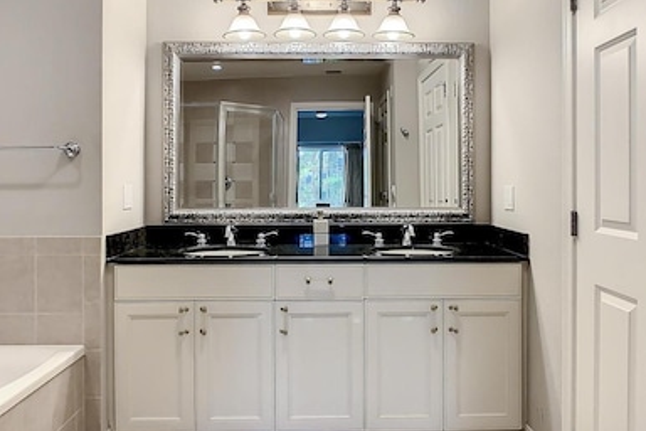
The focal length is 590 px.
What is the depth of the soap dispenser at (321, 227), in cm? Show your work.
Edge pixels: (321, 209), (321, 249)
Real size: about 20.5 cm
Size in pixels = 249 - 209 = 40 px
Depth = focal length * real size / size in pixels = 590 * 20.5 / 40 = 302.4 cm
